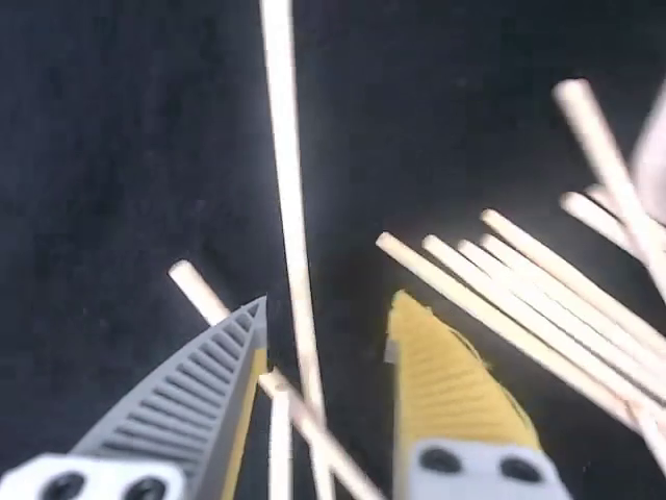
- Depth reading at the spot at pixel (x=234, y=270)? (Unit: inches)
= 5.2
- Depth reading at the spot at pixel (x=21, y=157)? (Unit: inches)
= 4.6
- Depth reading at the spot at pixel (x=636, y=394)? (Unit: inches)
= 6.1
- Depth reading at the spot at pixel (x=560, y=408)? (Unit: inches)
= 6.2
- Depth reading at the spot at pixel (x=607, y=149)? (Unit: inches)
= 4.9
- Depth reading at the spot at pixel (x=178, y=284)? (Unit: inches)
= 5.2
- I'd like the distance from the camera to the spot at pixel (x=455, y=104). (Unit: inches)
= 4.7
- Straight-line distance, the spot at pixel (x=560, y=408) to the spot at pixel (x=234, y=270)? (Unit: inches)
= 4.6
